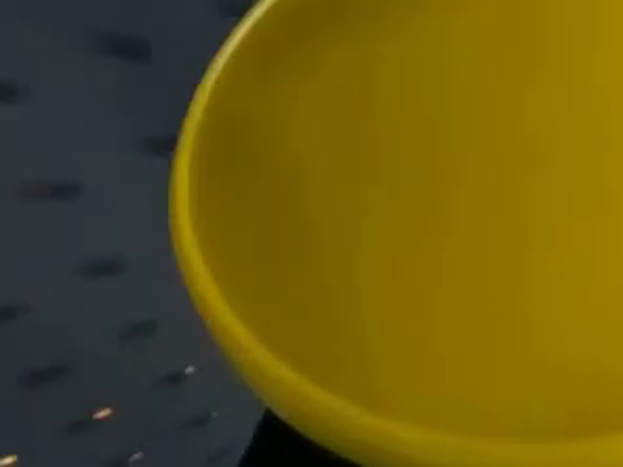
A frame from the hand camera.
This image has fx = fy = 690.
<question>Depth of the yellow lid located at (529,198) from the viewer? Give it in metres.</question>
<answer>0.065 m.</answer>
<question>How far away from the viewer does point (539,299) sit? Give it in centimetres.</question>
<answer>5.9 cm.</answer>
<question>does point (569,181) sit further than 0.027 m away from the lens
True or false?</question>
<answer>True.</answer>
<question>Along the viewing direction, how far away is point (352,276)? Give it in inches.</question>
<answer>2.5 in.</answer>
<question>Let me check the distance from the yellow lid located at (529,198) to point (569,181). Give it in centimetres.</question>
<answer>0.4 cm.</answer>
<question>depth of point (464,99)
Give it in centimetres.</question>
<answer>7.1 cm.</answer>
